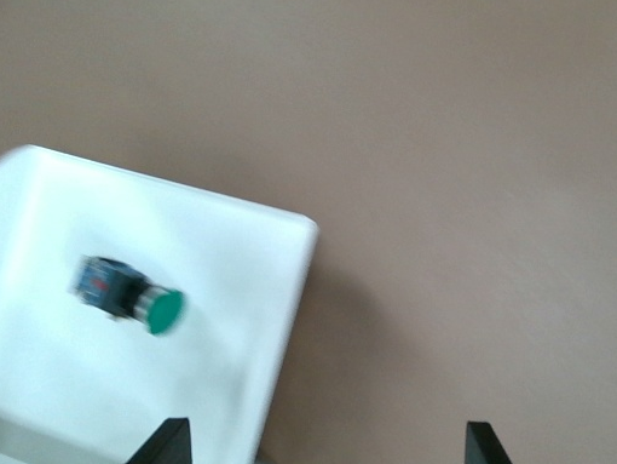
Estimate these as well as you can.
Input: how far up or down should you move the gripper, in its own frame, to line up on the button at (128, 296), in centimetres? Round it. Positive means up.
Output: 1
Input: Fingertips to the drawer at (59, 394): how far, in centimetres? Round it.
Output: 34
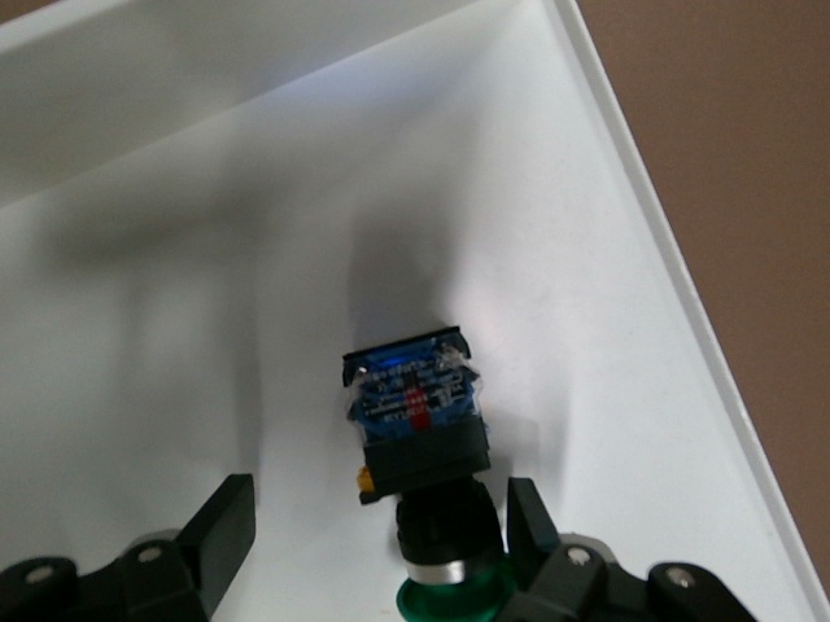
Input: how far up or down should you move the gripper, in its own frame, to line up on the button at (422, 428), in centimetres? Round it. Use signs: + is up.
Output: 3
